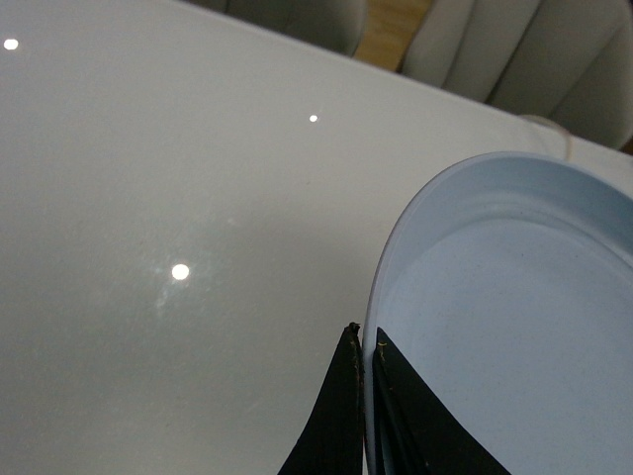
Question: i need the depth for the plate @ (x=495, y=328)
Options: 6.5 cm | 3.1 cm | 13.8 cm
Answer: 13.8 cm

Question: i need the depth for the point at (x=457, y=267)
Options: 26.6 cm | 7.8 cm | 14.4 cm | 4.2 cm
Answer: 14.4 cm

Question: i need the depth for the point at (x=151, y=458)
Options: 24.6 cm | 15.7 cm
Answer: 24.6 cm

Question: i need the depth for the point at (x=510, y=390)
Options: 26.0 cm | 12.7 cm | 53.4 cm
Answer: 12.7 cm

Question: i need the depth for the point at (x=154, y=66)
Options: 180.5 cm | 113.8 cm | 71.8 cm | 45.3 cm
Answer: 45.3 cm

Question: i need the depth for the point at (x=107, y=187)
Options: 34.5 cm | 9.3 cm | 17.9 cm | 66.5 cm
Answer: 34.5 cm

